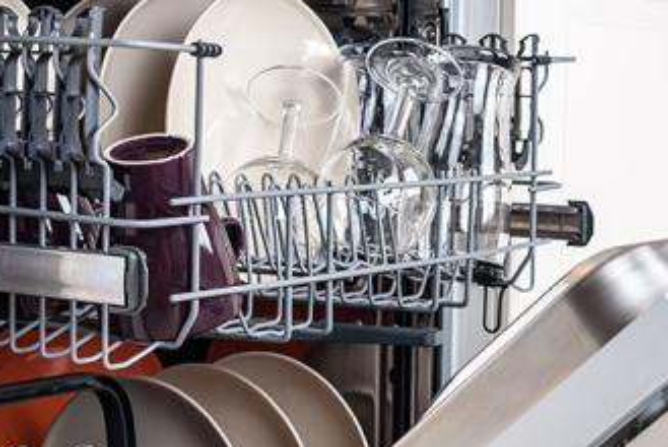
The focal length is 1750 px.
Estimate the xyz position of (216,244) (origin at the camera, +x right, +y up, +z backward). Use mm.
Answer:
(-69, -12, -1023)

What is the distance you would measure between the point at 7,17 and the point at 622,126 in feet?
2.92

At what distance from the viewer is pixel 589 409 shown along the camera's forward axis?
0.64m

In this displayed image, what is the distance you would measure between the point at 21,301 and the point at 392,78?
1.31 ft

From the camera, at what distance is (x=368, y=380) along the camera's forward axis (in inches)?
62.5

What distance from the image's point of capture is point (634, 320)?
26.1 inches

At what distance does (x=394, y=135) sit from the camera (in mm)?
1338

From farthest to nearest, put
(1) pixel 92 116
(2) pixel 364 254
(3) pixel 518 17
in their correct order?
(3) pixel 518 17
(2) pixel 364 254
(1) pixel 92 116

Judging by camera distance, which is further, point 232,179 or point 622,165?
point 622,165

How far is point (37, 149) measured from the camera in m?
0.97

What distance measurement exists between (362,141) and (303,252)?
0.31 feet

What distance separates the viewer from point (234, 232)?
3.64ft

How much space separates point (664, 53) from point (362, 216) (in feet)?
2.25

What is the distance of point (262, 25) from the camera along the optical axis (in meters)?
1.37

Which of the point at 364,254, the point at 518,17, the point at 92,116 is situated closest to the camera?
the point at 92,116

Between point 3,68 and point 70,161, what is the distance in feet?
0.24

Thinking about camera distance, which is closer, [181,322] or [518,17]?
[181,322]

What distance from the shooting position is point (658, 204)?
1854 mm

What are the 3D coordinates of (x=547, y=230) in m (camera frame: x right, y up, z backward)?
(0.17, -0.01, -1.43)

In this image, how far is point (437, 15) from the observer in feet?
4.87

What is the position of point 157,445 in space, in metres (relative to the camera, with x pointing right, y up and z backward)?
(-0.15, -0.19, -1.45)

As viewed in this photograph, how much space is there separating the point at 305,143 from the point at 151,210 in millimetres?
402
